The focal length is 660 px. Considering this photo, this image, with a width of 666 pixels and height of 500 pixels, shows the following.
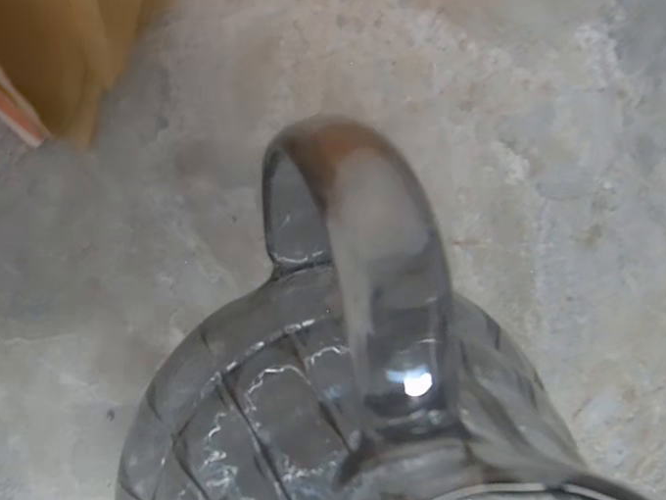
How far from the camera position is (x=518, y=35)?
20.8 cm

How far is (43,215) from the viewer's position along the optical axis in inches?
6.55

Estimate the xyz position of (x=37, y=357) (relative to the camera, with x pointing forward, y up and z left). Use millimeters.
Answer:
(167, -27, 81)

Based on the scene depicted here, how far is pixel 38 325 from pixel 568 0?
0.581 ft

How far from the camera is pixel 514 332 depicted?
214 mm

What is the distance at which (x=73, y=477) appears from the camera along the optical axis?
0.172 m

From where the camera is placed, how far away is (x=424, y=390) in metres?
0.093

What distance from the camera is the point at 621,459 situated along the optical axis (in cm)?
22.8

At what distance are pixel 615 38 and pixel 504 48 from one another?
3.7 centimetres

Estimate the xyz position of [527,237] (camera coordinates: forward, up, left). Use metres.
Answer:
(0.213, 0.003, -0.057)

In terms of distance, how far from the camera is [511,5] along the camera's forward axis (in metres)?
0.207

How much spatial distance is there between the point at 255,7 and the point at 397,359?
12.2cm

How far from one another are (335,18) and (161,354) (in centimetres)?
10.0

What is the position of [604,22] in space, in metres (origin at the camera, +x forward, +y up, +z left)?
(0.218, 0.063, -0.079)

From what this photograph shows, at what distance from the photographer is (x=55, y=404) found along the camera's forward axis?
0.169 m

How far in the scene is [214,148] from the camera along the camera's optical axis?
0.181 metres
